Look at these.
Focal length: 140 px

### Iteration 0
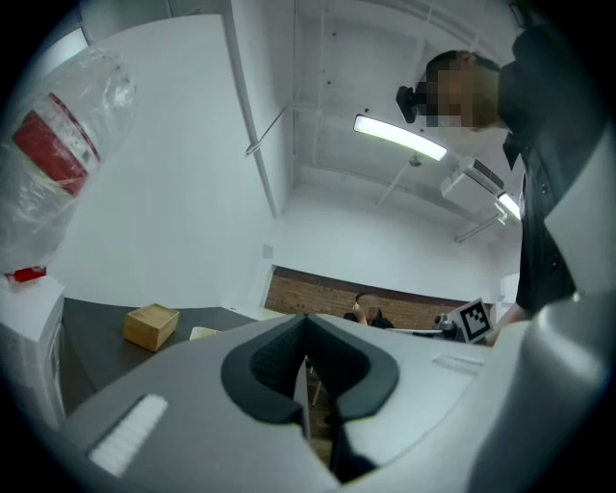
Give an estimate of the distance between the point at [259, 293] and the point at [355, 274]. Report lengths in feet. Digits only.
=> 4.8
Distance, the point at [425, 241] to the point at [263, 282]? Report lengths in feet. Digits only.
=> 10.1
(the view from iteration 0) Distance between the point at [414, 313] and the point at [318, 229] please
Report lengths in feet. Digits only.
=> 7.5

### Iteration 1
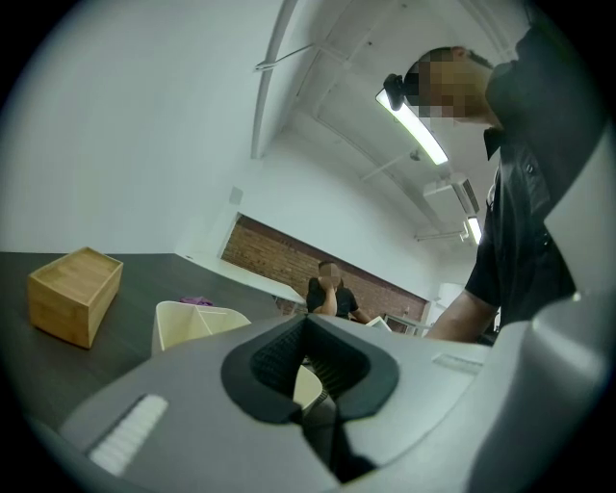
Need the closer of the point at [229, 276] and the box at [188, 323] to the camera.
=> box at [188, 323]
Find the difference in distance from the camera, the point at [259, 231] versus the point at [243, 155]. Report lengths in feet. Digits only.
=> 2.1
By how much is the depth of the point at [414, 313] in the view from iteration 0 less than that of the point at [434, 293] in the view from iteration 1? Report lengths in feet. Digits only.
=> 5.2
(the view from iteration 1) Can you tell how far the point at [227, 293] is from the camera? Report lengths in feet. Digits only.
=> 2.2
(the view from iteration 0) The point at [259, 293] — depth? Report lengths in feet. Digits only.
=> 6.4
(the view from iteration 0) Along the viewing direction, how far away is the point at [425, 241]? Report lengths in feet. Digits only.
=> 7.9
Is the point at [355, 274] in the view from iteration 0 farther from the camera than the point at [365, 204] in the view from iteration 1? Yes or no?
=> No.
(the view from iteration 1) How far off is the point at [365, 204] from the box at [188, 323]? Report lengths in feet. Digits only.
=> 9.5
